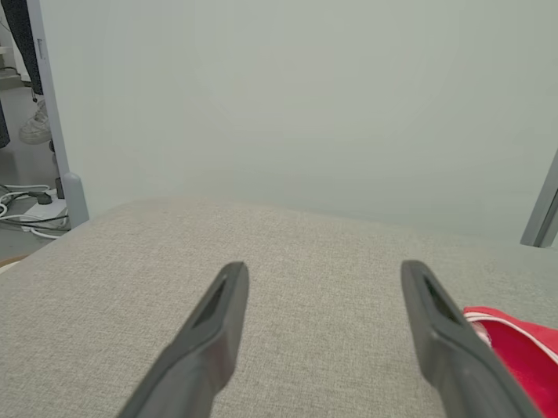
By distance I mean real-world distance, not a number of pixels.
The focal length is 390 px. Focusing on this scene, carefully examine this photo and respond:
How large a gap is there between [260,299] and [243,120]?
47.3 centimetres

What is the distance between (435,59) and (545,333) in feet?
1.70

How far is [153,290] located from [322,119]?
1.511 ft

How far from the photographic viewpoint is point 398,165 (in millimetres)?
688

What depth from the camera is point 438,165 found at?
2.198 ft

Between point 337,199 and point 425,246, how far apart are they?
0.34 meters

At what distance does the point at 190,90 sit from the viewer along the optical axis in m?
0.72

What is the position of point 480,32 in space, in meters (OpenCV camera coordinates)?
(0.315, -0.279, 0.571)

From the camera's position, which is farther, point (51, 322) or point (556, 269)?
point (556, 269)

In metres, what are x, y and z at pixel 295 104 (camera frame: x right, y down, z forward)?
(0.031, -0.184, 0.688)

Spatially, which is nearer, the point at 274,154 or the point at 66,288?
the point at 66,288

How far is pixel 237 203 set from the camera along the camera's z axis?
510mm

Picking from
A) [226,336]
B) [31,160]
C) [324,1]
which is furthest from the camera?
[31,160]

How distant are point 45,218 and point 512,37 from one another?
128.8 cm

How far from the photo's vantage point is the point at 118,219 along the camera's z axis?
45.5cm

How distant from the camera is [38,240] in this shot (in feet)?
3.83

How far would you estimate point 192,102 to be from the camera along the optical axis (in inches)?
28.74

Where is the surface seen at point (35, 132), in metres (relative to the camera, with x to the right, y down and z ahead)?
(-0.892, -0.281, 1.542)

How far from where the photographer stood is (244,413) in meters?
0.22

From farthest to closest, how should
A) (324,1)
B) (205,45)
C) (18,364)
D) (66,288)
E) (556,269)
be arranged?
(205,45) → (324,1) → (556,269) → (66,288) → (18,364)

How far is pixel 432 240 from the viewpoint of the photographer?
0.42 metres

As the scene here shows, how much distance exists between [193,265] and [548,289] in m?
0.33

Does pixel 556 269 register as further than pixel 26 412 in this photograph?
Yes
